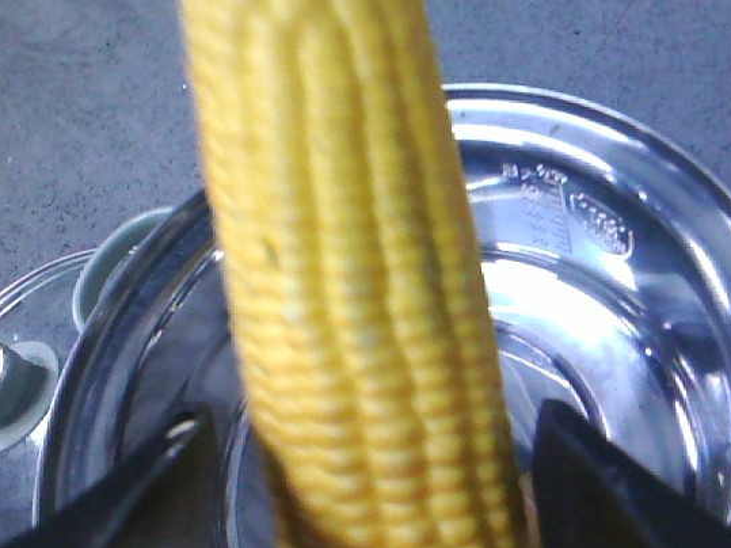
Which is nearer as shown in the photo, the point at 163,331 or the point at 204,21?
the point at 204,21

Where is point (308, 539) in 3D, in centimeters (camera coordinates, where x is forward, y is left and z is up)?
(11.5, 1.0, -4.5)

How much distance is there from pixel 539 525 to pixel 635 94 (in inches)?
14.19

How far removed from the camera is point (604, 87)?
419mm

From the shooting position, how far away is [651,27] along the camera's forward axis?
43.5 cm

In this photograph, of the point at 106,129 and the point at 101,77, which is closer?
the point at 106,129

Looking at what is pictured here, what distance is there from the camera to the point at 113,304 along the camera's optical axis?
257 mm

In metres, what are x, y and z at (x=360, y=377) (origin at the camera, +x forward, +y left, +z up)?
(0.103, 0.001, -0.016)

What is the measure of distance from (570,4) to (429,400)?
44.5 cm

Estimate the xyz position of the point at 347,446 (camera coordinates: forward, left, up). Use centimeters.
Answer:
(10.7, 0.3, -2.8)

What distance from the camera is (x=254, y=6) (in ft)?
0.30

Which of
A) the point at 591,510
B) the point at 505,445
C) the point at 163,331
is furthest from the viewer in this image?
the point at 163,331

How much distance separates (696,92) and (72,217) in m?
0.44

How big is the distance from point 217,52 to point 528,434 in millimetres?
177

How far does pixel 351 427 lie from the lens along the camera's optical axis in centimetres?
10.6

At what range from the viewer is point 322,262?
0.315 feet

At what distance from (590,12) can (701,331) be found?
344mm

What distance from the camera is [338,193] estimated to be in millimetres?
94

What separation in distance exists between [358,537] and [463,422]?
0.084ft

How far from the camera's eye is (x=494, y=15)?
491 millimetres

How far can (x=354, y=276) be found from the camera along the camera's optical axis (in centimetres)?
9.5

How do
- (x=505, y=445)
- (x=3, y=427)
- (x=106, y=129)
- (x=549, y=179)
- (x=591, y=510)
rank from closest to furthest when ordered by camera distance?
1. (x=591, y=510)
2. (x=505, y=445)
3. (x=549, y=179)
4. (x=3, y=427)
5. (x=106, y=129)

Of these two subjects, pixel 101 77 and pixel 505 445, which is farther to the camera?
pixel 101 77
